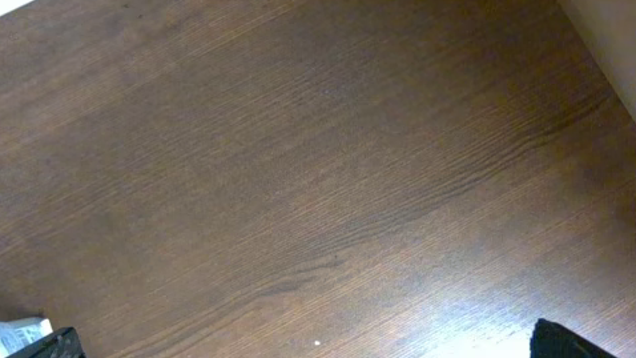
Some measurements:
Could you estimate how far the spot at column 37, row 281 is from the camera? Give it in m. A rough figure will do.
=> approximately 0.42 m
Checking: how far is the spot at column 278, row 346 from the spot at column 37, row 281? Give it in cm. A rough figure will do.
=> approximately 26 cm
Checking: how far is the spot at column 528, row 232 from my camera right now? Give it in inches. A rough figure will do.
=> approximately 19 in
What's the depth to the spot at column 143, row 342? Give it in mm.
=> approximately 423 mm
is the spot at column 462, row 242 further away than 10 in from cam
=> yep
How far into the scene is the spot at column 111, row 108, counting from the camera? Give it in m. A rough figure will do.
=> approximately 0.46 m
